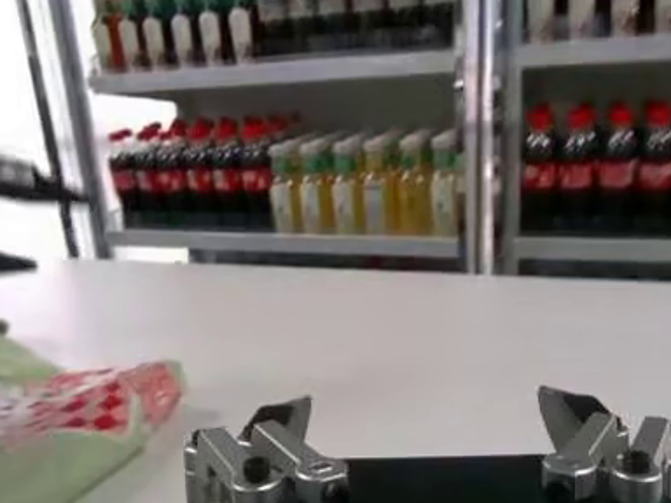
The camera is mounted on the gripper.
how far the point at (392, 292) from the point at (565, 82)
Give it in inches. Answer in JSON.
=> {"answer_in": 34.1}
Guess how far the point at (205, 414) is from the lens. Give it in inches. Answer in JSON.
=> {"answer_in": 16.4}
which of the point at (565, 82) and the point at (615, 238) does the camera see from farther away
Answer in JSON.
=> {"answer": "point at (565, 82)"}
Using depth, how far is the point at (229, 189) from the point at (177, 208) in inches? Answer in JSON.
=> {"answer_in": 6.2}
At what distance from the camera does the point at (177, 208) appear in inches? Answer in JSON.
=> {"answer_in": 55.4}
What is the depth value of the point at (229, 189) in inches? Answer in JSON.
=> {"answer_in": 52.4}
